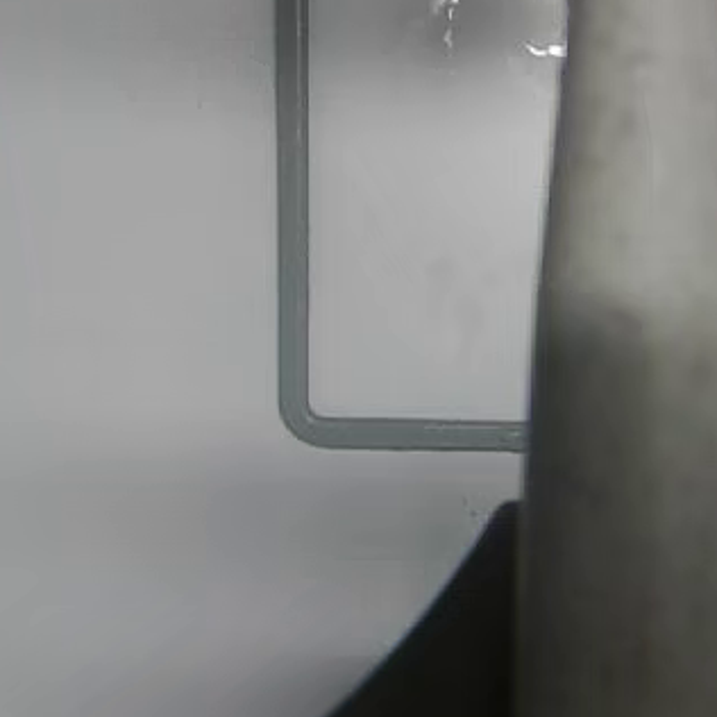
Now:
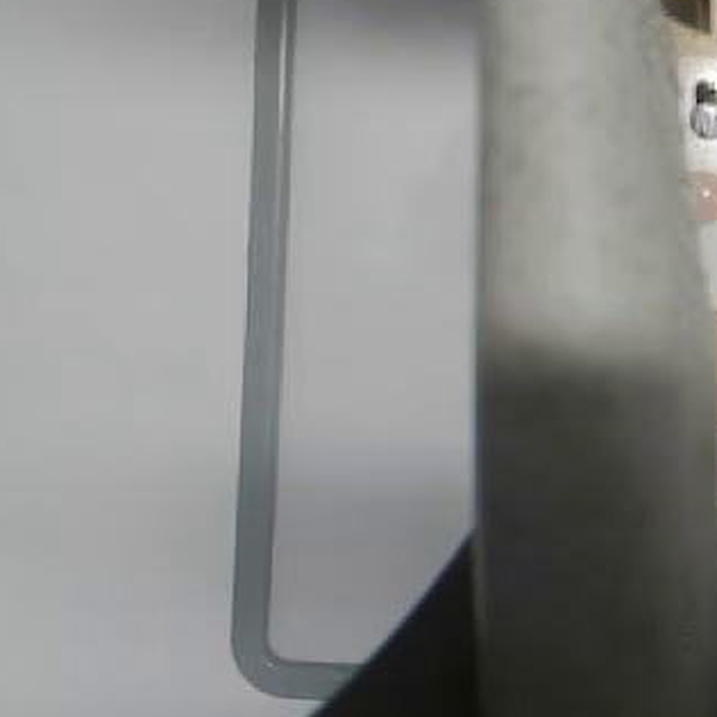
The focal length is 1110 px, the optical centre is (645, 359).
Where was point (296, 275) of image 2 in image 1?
[313, 113]
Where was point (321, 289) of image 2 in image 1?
[334, 123]
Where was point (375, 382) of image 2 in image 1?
[383, 198]
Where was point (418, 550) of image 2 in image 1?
[425, 332]
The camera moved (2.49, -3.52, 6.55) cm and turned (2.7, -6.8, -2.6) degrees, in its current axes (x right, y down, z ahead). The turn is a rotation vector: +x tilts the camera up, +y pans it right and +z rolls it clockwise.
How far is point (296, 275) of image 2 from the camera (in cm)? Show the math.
In image 1: (313, 113)
Lens distortion: small
Corrected for the turn = (313, 113) rotated by (-2.7, 6.8, 2.6) degrees = (464, 162)
Parallax in x = 464 - 296 = 168 px
Pixels from centre = 464 - 645 = -181 px
Depth = (focal length × move right - pixels from centre × move ahead) / parallax = (1110 × 2.49 - (-181) × 6.55) / 168 = (2763.9 - (-1185.55)) / 168 = 3949.45 / 168 = 23.5 cm
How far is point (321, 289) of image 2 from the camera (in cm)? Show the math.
In image 1: (334, 123)
Lens distortion: small
Corrected for the turn = (334, 123) rotated by (-2.7, 6.8, 2.6) degrees = (484, 172)
Parallax in x = 484 - 321 = 163 px
Pixels from centre = 484 - 645 = -161 px
Depth = (focal length × move right - pixels from centre × move ahead) / parallax = (1110 × 2.49 - (-161) × 6.55) / 163 = (2763.9 - (-1054.55)) / 163 = 3818.45 / 163 = 23.4 cm
